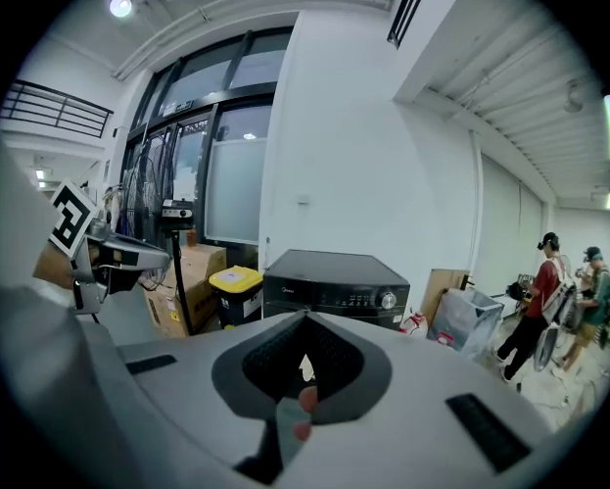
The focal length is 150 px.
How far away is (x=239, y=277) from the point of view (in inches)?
45.38

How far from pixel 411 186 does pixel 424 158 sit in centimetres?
35.3

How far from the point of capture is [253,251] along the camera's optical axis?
1.809 m

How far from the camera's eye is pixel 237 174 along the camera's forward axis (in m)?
1.590

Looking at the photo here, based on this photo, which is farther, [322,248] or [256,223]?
[256,223]

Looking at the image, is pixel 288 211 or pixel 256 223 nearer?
pixel 288 211

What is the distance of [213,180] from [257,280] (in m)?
1.407

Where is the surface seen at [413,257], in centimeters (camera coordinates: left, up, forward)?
(-103.9, -12.5, 123.1)

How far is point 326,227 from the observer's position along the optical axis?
125.3cm

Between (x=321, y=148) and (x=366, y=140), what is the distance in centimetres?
41.7

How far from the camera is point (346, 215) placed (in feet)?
4.014

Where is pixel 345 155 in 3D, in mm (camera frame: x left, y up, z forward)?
(-345, 770, 1143)

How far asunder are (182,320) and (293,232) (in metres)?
1.171

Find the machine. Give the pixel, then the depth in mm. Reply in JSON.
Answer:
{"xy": [334, 281], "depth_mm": 528}

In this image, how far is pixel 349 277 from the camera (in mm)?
570

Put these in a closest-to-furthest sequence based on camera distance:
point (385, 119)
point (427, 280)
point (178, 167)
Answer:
1. point (385, 119)
2. point (427, 280)
3. point (178, 167)

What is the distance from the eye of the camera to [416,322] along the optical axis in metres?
0.919

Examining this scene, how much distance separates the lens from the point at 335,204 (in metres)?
1.218
